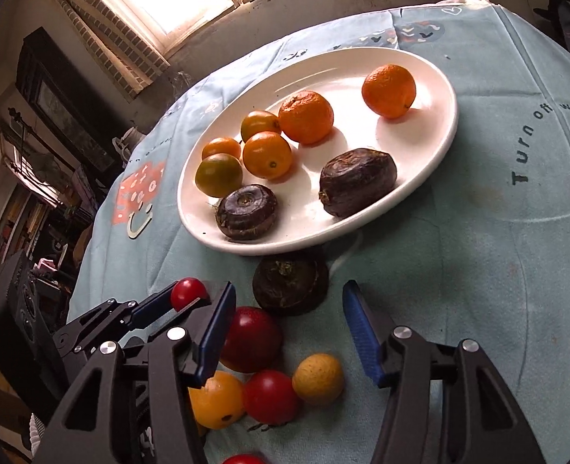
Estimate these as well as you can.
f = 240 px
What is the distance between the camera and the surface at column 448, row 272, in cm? About 10.1 centimeters
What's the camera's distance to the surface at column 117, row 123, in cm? About 120.6 centimeters
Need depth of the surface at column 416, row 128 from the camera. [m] About 0.145 meters
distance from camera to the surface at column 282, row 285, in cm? About 12.9 centimeters
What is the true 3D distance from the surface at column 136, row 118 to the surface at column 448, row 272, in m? About 1.688 meters
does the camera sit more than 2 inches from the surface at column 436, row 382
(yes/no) Yes
